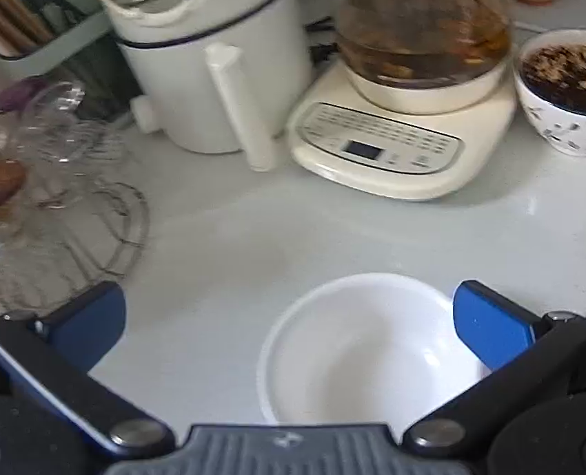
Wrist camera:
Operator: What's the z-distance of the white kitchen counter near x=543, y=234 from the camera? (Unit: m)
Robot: 0.339
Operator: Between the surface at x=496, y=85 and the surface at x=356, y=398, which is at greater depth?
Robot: surface at x=496, y=85
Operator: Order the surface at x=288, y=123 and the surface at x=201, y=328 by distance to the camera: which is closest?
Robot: surface at x=201, y=328
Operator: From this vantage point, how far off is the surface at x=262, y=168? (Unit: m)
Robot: 0.419
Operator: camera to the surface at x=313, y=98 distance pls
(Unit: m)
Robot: 0.440
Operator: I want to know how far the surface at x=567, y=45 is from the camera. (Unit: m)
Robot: 0.380
